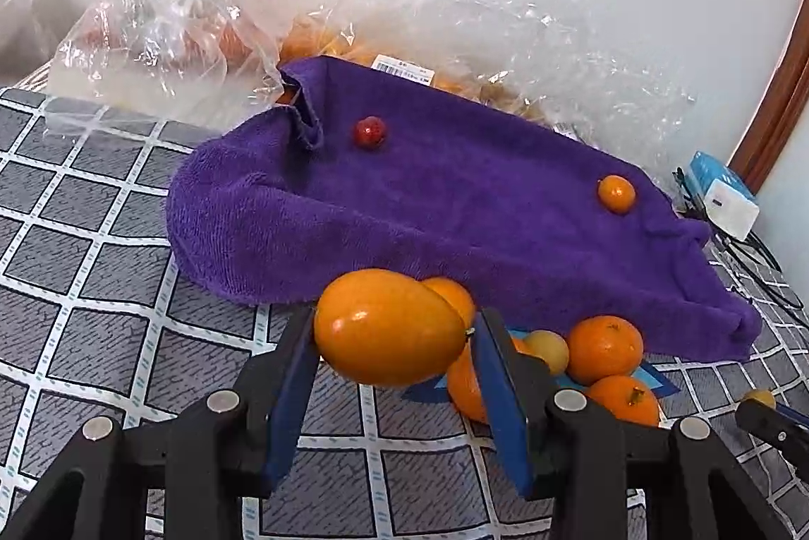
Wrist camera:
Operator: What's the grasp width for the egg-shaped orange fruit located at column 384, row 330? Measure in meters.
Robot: roughly 0.040 m
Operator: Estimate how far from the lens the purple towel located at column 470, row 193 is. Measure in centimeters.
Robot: roughly 29.6 cm
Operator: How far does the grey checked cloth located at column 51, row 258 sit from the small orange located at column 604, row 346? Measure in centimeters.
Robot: roughly 25.3 cm
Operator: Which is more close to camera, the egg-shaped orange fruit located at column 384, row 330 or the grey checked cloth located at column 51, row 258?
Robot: the egg-shaped orange fruit
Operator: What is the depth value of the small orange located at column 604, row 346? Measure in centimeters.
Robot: roughly 17.5 cm
